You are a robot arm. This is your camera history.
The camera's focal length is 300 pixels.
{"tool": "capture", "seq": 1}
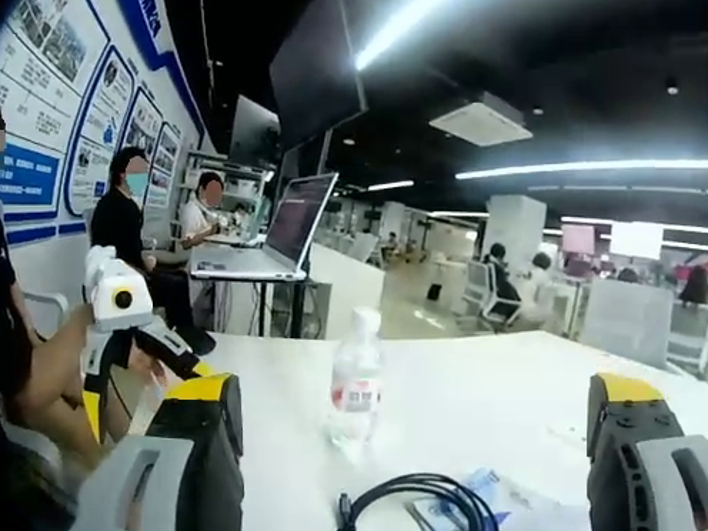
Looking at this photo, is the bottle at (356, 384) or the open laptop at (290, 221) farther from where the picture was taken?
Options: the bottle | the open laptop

the open laptop

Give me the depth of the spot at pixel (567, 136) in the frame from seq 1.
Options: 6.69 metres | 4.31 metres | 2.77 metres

2.77 metres

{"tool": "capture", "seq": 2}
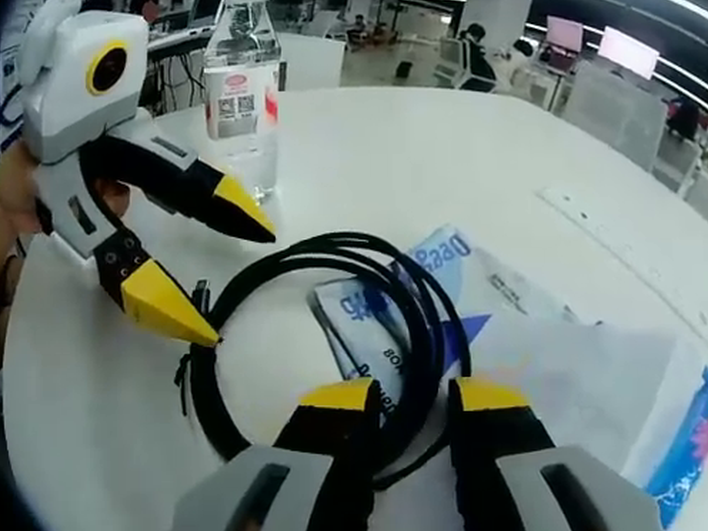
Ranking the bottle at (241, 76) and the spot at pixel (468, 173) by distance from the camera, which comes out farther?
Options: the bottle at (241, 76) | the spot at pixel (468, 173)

the spot at pixel (468, 173)

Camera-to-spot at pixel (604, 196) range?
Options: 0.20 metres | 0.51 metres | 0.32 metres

0.32 metres

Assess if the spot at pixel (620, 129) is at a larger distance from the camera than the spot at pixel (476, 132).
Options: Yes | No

Yes

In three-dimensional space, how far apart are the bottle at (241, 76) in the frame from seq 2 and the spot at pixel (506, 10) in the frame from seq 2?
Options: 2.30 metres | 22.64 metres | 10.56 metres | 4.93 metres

4.93 metres

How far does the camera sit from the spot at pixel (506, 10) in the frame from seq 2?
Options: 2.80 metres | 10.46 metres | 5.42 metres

2.80 metres

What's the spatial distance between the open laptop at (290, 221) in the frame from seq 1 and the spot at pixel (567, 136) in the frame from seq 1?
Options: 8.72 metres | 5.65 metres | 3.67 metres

3.67 metres

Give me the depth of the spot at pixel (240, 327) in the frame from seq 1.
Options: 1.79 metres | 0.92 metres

1.79 metres

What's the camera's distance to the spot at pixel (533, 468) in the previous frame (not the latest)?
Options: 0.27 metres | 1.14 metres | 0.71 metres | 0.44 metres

0.27 metres

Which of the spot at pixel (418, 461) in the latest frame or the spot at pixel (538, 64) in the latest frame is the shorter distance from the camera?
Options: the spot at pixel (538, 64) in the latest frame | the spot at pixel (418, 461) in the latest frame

the spot at pixel (418, 461) in the latest frame

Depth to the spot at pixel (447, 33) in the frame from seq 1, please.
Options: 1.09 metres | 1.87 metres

1.87 metres

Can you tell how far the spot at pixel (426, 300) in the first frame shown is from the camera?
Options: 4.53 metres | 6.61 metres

4.53 metres

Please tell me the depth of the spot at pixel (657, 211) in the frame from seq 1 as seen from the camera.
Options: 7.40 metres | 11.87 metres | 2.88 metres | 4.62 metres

2.88 metres

